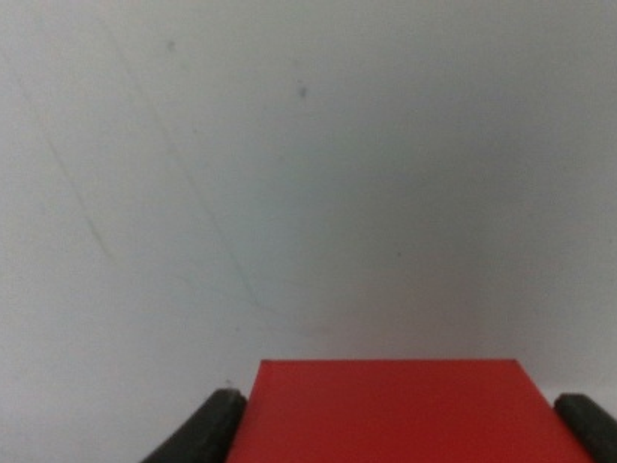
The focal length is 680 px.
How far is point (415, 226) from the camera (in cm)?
14.8
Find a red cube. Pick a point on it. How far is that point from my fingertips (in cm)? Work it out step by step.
Where the fingertips would meet: at (389, 457), depth ≈ 11.9 cm
Red cube: at (392, 450), depth ≈ 9.5 cm
Ahead = object depth - fingertip depth = 9.5 - 11.9 = -2.4 cm
Right of the fingertips ≈ -0.1 cm
Down from the fingertips ≈ -0.8 cm
Straight-line distance = √(ahead² + right² + down²) = √((-2.4)² + (-0.1)² + (-0.8)²) = 2.5 cm
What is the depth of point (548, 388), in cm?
15.6
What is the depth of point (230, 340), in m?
0.15
